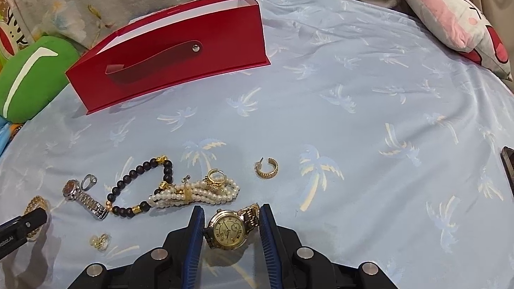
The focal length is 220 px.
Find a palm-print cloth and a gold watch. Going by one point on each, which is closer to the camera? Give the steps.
Palm-print cloth: at (373, 133), depth: about 17.3 cm
Gold watch: at (229, 230), depth: about 11.7 cm
Depths: 11.7 < 17.3
Closer: gold watch
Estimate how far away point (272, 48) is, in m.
0.330
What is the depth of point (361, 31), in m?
0.352
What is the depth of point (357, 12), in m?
0.415
